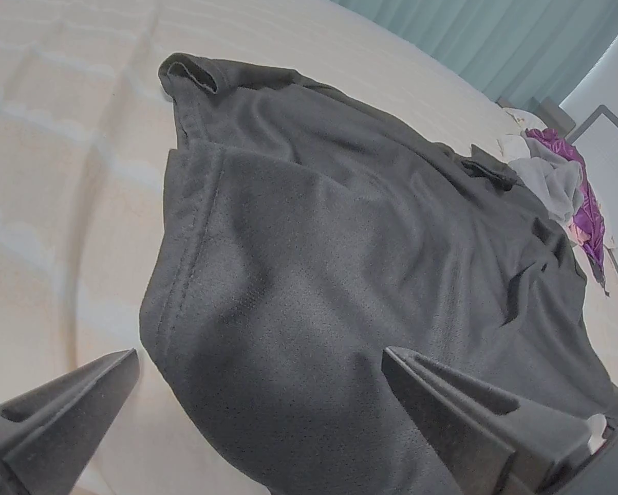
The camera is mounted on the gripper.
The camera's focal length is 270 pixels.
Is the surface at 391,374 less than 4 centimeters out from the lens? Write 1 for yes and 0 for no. 0
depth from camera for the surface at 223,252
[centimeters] 11.9
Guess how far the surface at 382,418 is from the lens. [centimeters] 11.6
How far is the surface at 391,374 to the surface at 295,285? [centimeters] 5.8
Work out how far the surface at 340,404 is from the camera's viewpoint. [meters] 0.110
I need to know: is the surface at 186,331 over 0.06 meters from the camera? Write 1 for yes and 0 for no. 1
